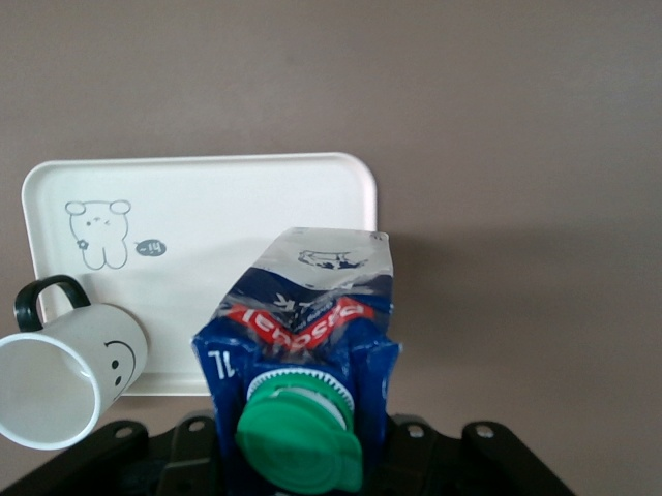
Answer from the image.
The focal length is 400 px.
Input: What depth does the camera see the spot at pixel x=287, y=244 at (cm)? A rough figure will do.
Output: 27 cm
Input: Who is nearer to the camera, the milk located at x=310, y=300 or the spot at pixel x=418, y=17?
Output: The milk located at x=310, y=300
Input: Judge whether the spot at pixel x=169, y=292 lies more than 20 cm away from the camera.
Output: Yes
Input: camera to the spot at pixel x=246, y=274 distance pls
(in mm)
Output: 186 mm
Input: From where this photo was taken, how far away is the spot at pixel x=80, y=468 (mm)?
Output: 97 mm
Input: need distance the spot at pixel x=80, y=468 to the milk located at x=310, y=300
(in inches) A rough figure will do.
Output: 4 in
